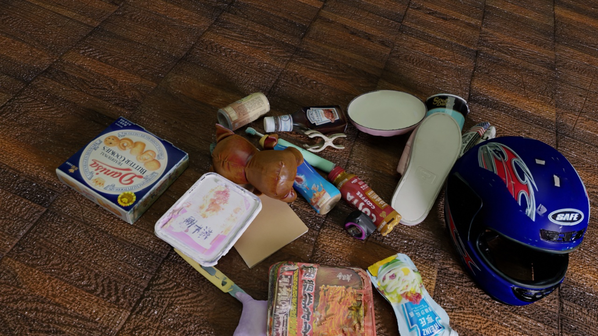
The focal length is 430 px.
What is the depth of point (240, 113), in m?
0.974
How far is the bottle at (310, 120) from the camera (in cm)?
102.5
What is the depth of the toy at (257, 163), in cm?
87.2
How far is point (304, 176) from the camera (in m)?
0.890
